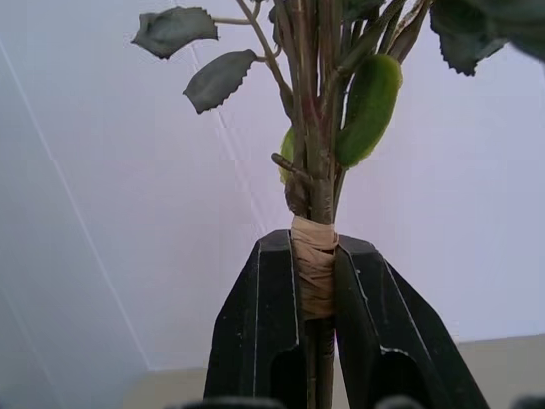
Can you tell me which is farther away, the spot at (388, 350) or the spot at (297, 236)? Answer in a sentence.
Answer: In this photo, of the spot at (388, 350) and the spot at (297, 236), the more distant one is the spot at (297, 236).
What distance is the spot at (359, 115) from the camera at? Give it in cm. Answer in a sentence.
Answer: In camera coordinates, the spot at (359, 115) has a depth of 9.7 cm.
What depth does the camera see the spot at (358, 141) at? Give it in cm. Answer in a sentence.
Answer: In this image, the depth of the spot at (358, 141) is roughly 9.6 cm.
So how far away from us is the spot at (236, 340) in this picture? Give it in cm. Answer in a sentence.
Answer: The spot at (236, 340) is at a depth of 6.3 cm.
